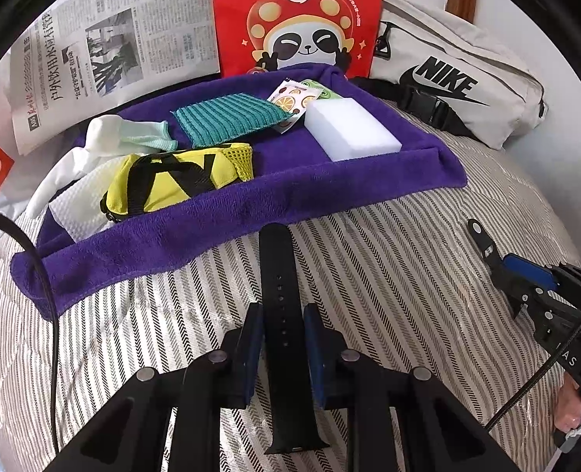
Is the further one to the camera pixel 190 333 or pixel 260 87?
pixel 260 87

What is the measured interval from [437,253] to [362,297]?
0.237 ft

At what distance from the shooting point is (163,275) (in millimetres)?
131

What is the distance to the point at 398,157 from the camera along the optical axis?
15.2cm

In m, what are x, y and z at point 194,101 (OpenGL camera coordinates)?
(-0.111, 0.161, -0.233)

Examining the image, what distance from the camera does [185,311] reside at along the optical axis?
0.120 meters

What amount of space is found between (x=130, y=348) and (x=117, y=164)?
0.137 metres

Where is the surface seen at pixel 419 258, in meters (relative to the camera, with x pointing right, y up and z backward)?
(0.089, -0.014, -0.146)

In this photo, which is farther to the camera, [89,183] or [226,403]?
[89,183]

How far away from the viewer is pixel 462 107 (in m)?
0.248

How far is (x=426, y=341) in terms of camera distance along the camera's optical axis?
11.3 cm

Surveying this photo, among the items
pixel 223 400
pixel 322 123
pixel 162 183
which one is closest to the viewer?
pixel 223 400

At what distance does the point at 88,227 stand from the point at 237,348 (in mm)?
139

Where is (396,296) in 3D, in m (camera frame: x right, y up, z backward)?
(0.065, -0.036, -0.131)

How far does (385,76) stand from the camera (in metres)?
0.284

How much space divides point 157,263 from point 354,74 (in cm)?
35.6

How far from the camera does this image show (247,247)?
0.145m

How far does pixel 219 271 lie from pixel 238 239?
0.95 inches

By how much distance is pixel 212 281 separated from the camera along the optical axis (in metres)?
0.131

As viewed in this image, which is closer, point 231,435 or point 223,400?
point 223,400

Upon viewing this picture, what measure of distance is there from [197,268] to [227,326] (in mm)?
41

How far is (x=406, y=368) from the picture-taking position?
0.105 meters

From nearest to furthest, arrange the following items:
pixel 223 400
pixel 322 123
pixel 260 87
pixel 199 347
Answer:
pixel 223 400 < pixel 199 347 < pixel 322 123 < pixel 260 87
